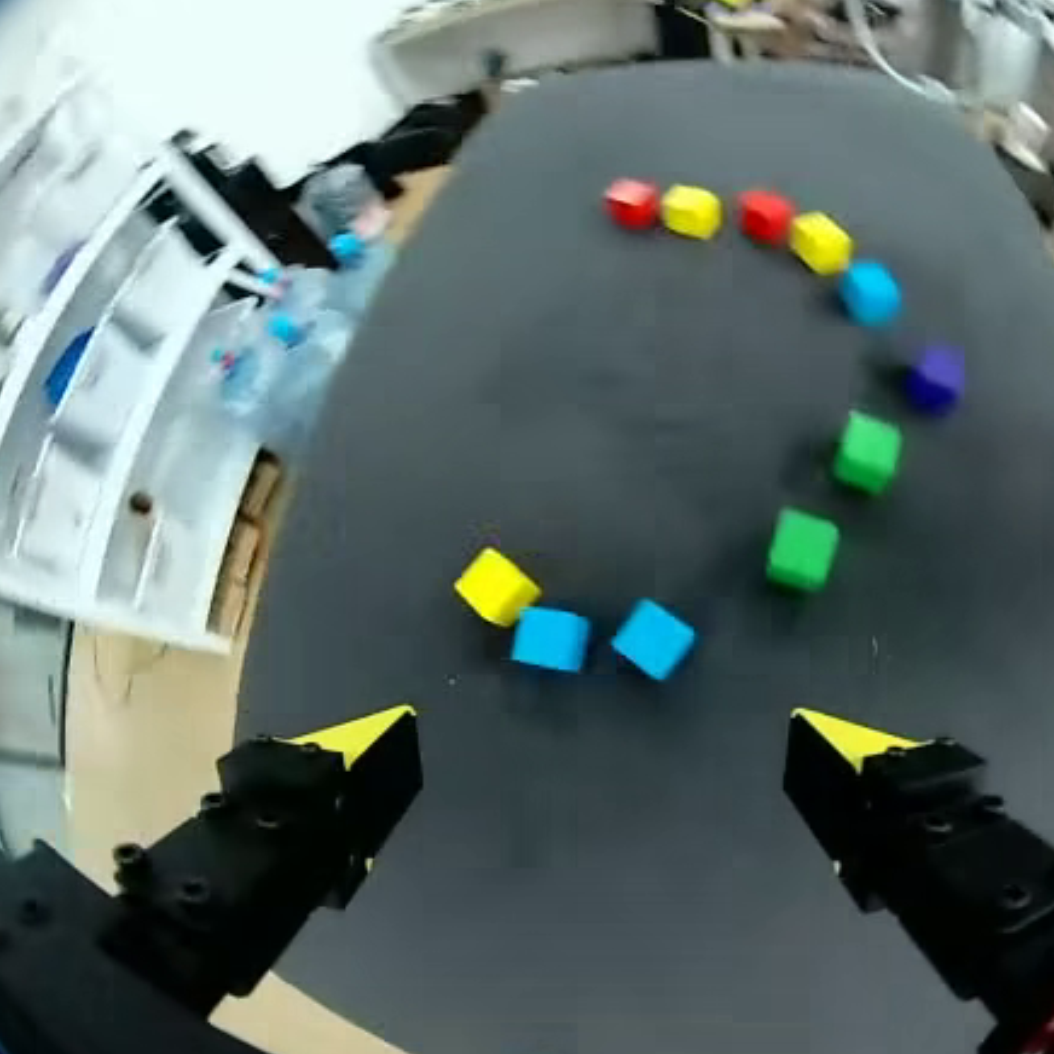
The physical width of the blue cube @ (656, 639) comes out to 3.3 centimeters.
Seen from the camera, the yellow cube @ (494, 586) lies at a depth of 27.7 centimeters.
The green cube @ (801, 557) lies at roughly 24.4 centimeters from the camera.
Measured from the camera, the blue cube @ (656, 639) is 24.8 centimeters away.
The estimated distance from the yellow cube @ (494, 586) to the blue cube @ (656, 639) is 9.4 centimeters.
